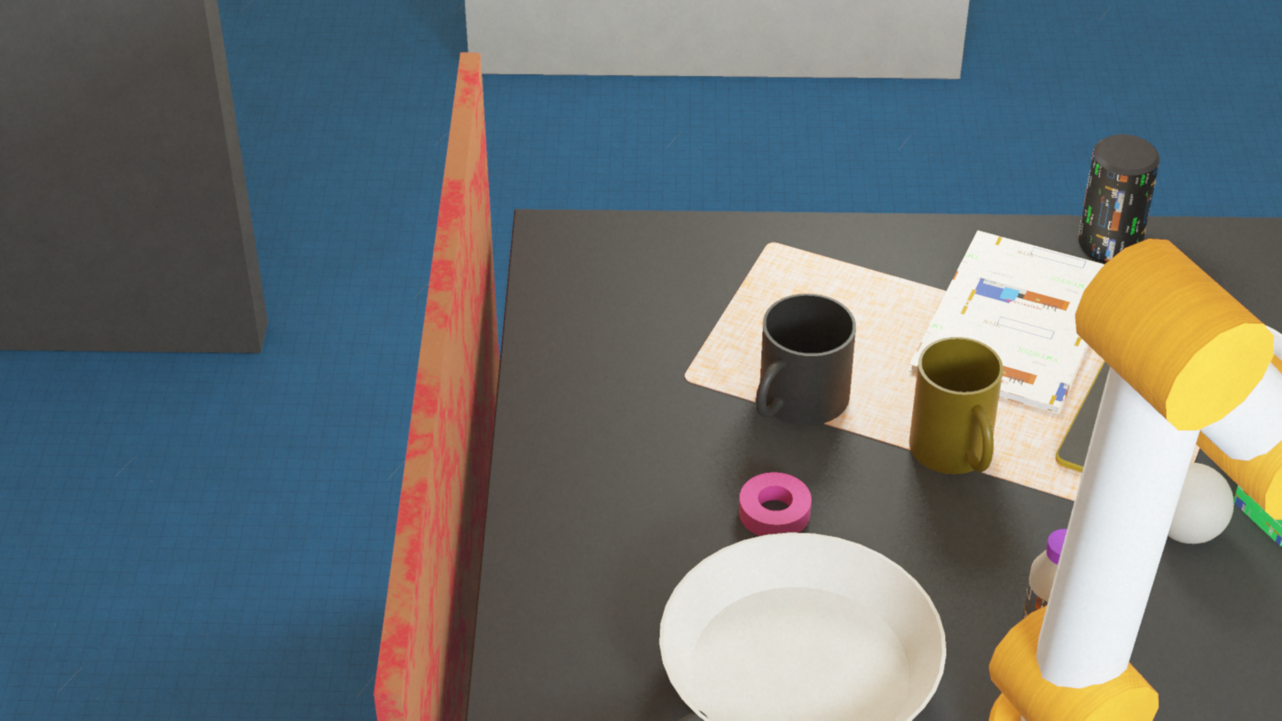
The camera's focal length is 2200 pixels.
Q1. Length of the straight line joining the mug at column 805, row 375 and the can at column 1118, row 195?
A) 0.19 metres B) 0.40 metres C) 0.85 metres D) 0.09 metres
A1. B

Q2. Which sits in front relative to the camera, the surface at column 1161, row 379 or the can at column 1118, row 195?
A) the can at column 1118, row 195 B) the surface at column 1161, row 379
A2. B

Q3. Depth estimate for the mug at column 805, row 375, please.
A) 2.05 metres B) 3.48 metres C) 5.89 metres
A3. A

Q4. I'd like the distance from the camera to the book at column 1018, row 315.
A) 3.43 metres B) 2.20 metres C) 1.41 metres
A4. B

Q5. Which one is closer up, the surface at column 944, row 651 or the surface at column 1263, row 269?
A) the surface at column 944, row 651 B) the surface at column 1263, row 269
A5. A

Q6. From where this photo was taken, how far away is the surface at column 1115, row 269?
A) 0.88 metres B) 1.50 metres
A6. B

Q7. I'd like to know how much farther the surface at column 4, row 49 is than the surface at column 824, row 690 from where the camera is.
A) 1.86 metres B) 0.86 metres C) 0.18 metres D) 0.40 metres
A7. B

